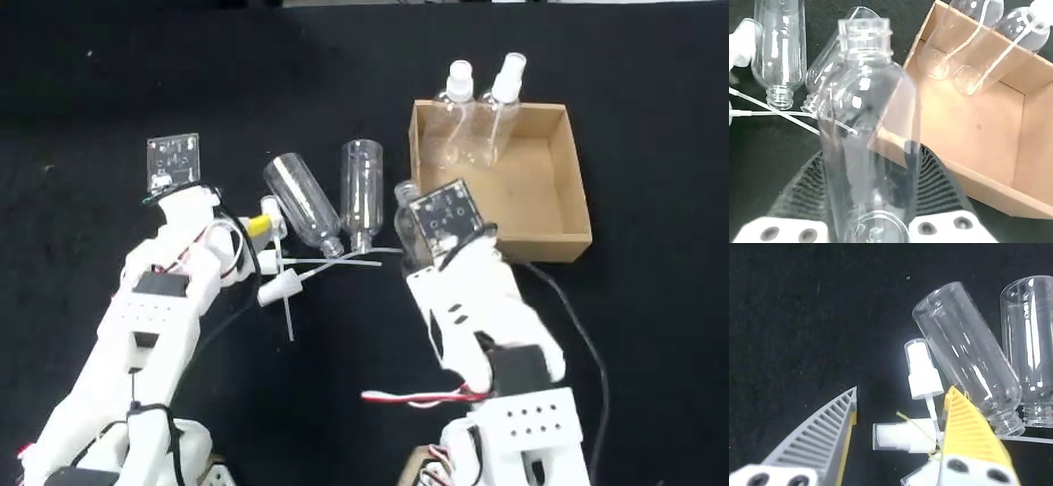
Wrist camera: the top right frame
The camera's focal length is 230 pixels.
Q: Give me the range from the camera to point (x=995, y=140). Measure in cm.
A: 28.4 cm
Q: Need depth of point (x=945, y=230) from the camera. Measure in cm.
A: 9.0 cm
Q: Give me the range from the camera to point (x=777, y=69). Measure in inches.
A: 7.9 in
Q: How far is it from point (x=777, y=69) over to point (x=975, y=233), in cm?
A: 19.2 cm
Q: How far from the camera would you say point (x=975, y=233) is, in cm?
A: 8.7 cm
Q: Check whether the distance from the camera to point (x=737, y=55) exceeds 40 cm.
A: Nope
